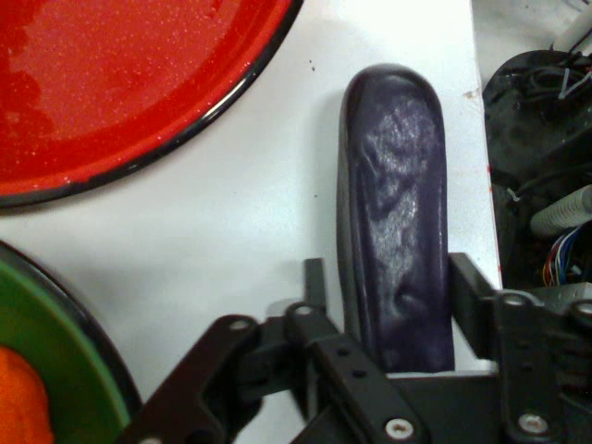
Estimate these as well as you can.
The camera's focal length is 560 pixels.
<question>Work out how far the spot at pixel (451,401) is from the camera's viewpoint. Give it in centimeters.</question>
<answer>11.0 cm from the camera.</answer>
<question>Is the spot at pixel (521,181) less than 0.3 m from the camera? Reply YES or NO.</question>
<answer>NO</answer>
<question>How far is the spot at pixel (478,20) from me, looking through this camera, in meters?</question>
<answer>It's roughly 0.892 m from the lens.</answer>
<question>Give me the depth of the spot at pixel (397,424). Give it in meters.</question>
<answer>0.095 m or so.</answer>
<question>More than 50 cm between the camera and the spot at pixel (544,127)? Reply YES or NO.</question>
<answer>YES</answer>
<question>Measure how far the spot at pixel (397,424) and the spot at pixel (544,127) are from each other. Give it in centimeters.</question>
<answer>66.4 cm or so.</answer>
